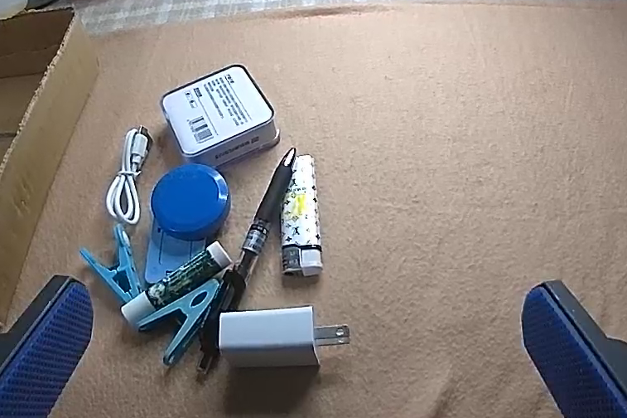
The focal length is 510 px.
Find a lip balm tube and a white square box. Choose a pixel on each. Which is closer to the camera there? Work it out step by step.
Lip balm tube: pixel (178, 285), depth ≈ 27.7 cm
White square box: pixel (220, 109), depth ≈ 35.6 cm
Compare the depths: 27.7 < 35.6
Closer: lip balm tube
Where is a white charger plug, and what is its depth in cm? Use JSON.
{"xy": [275, 335], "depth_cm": 23.5}
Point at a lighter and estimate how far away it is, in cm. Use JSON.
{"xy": [304, 218], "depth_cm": 30.6}
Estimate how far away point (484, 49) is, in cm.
40.6
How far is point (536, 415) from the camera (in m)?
0.219
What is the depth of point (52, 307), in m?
0.094
